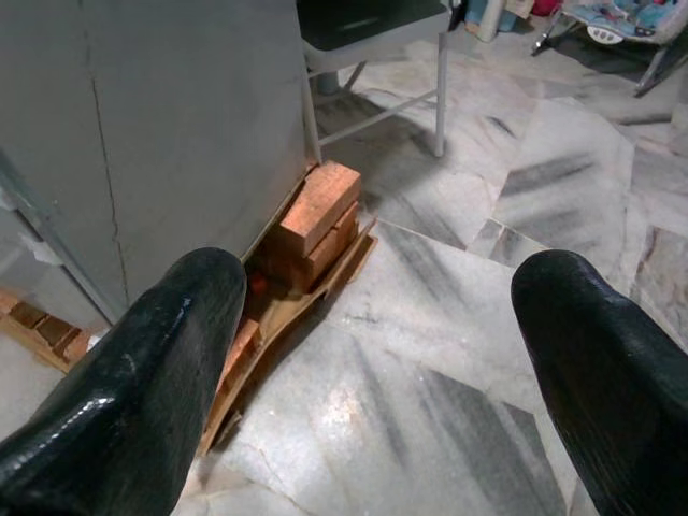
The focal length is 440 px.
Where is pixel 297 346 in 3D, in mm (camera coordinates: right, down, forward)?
(-91, 182, 848)

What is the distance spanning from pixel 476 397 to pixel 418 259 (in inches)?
12.60

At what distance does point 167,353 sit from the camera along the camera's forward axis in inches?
2.54

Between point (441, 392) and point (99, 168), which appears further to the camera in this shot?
point (441, 392)

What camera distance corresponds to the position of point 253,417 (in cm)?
76.2

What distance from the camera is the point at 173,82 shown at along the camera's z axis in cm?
43.0

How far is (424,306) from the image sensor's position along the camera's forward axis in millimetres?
913

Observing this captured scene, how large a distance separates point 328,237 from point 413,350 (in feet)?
0.914

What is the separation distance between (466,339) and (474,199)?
0.398 m

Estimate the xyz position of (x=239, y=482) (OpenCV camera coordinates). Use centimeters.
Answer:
(-16.9, 37.0, 70.0)

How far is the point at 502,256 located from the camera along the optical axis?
3.282 feet

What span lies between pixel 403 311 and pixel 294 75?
1.644 ft

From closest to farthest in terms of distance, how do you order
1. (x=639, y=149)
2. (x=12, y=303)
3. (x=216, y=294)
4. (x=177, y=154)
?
(x=216, y=294) < (x=177, y=154) < (x=12, y=303) < (x=639, y=149)

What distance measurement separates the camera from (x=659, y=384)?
0.060 meters

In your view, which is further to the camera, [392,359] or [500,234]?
[500,234]

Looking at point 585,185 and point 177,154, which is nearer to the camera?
point 177,154

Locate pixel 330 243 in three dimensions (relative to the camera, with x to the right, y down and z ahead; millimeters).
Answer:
(-27, -20, 866)

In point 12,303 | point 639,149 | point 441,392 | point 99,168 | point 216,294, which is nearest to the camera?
point 216,294

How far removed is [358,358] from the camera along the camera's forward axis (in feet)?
2.752

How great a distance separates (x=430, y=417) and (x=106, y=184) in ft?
2.110

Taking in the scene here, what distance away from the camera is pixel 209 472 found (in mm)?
706

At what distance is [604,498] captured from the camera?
7.2cm

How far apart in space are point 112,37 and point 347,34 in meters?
0.581
